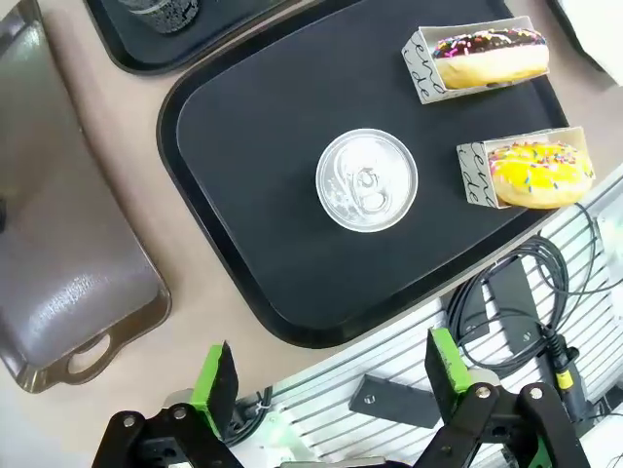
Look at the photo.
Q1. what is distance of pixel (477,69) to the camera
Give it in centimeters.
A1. Pixel (477,69) sits about 19.3cm away.

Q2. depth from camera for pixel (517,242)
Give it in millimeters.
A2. Somewhere near 297mm.

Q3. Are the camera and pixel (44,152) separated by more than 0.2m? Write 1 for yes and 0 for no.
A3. 1

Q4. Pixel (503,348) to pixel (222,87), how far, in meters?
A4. ~0.520m

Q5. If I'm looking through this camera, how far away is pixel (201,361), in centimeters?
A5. Roughly 32.1cm.

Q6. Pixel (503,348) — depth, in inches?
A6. Depth: 18.7in.

